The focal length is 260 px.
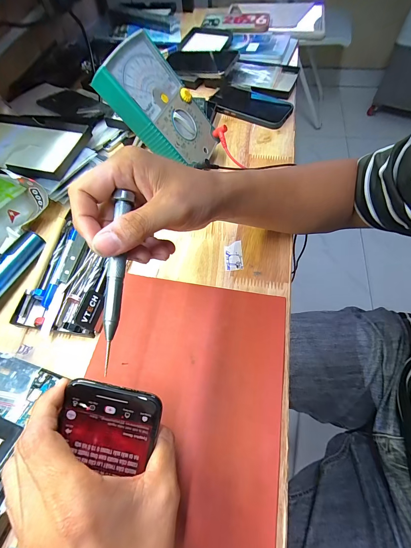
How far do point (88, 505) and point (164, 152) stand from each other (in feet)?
1.168

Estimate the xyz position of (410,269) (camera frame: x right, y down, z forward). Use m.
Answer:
(0.874, -0.018, 1.100)

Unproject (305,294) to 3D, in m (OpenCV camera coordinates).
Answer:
(0.480, 0.098, 1.232)

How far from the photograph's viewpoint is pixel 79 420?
17.9 cm

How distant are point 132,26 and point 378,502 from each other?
1.146 meters

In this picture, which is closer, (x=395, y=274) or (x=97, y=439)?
(x=97, y=439)

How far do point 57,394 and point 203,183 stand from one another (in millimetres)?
185

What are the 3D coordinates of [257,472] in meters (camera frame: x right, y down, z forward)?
(0.044, 0.167, 0.217)

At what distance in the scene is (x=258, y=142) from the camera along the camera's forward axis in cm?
43.8

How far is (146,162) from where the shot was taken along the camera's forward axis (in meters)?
0.187

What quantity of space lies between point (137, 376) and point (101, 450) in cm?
8.0

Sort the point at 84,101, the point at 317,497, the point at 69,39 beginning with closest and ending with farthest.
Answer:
the point at 317,497 → the point at 84,101 → the point at 69,39

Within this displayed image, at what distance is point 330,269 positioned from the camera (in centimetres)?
114.6

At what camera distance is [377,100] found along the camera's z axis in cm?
152.0

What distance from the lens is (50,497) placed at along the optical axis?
13.1 cm

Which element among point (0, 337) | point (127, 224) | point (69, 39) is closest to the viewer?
point (127, 224)

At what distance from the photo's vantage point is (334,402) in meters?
0.389

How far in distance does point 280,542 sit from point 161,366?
16.5cm

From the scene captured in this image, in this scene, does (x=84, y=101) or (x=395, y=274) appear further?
(x=395, y=274)

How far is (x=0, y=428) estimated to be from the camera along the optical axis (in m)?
0.232

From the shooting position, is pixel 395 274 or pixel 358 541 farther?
pixel 395 274

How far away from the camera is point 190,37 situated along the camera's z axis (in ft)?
2.153

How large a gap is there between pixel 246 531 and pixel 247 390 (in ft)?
0.330
